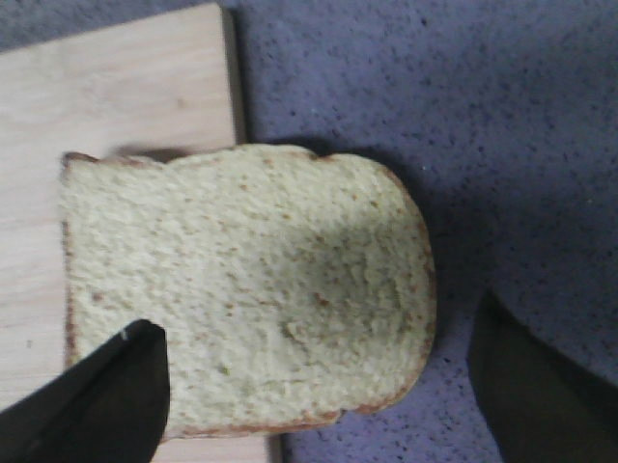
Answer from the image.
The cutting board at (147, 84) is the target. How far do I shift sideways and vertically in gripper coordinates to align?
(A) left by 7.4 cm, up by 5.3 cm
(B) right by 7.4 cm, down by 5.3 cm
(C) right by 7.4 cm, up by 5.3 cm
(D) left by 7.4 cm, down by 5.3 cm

A

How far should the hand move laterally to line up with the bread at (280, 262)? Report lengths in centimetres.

left by 1.3 cm

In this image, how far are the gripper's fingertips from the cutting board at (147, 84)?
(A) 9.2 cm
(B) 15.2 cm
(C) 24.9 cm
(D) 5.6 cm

B

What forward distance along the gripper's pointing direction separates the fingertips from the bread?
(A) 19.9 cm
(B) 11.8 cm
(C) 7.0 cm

C

